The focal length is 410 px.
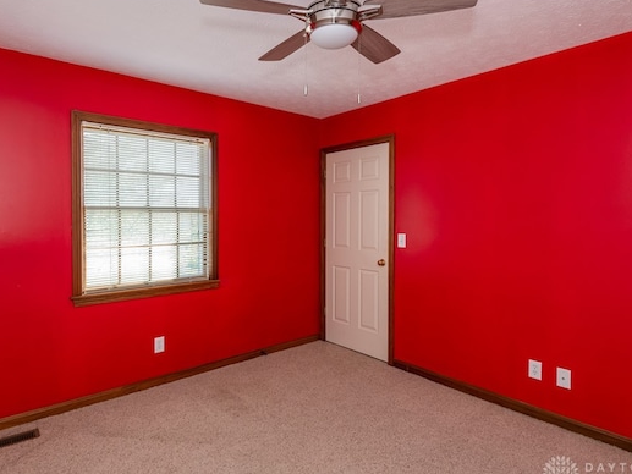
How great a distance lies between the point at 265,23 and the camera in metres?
2.23

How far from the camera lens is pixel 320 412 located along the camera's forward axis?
9.49 feet

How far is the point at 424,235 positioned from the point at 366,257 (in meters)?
0.69

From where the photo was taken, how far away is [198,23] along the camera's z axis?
2200mm

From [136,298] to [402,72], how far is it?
8.55ft

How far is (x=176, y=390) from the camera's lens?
124 inches

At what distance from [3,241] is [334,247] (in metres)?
2.84

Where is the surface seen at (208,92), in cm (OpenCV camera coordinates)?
(-91, -123, 342)

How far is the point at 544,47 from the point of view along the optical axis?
105 inches

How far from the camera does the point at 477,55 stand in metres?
2.78

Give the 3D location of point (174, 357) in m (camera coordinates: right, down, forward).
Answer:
(-1.16, 0.98, 3.34)

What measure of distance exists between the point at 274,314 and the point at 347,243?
1.01m

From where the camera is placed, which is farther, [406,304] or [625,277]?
[406,304]

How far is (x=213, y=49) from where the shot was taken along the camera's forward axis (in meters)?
2.54

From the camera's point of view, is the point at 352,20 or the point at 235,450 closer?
the point at 352,20

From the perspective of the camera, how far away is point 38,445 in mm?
2360

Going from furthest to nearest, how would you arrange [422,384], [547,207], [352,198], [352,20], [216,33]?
[352,198], [422,384], [547,207], [216,33], [352,20]

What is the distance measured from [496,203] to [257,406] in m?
2.26

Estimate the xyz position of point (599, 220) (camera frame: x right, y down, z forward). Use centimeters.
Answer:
(171, -10, 264)

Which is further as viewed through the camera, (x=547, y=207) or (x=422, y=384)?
(x=422, y=384)

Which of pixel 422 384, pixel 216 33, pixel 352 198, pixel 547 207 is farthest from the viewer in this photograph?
pixel 352 198

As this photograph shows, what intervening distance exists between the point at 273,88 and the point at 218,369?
7.96 feet

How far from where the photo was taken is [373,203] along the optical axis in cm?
392
